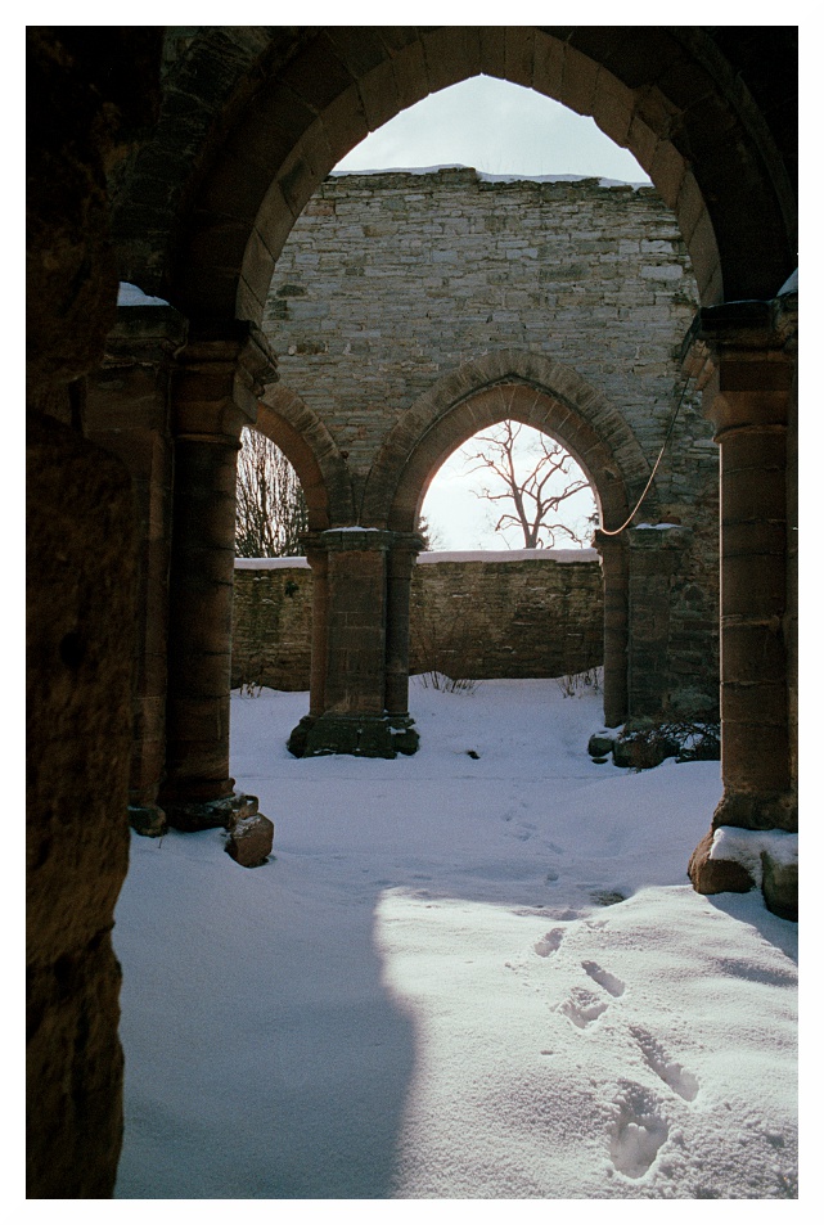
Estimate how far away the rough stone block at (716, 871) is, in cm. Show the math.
Edge pixels: (702, 838), (749, 891)
True span ≈ 30.0 cm
Span in pixels = √((749 - 702)² + (891 - 838)²) = 71 px
Focal length ≈ 750 px
Distance from the camera = focal length · true span / span in pixels = 750 · 30.0 / 71 = 316.9 cm
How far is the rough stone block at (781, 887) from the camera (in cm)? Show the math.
Edge pixels: (764, 851), (796, 922)
True span ≈ 30.3 cm
Span in pixels = √((796 - 764)² + (922 - 851)²) = 78 px
Distance from the camera = focal length · true span / span in pixels = 750 · 30.3 / 78 = 291.3 cm
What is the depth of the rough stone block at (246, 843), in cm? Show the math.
Edge pixels: (251, 814), (251, 868)
True span ≈ 25.7 cm
Span in pixels = 868 - 814 = 54 px
Distance from the camera = focal length · true span / span in pixels = 750 · 25.7 / 54 = 356.9 cm
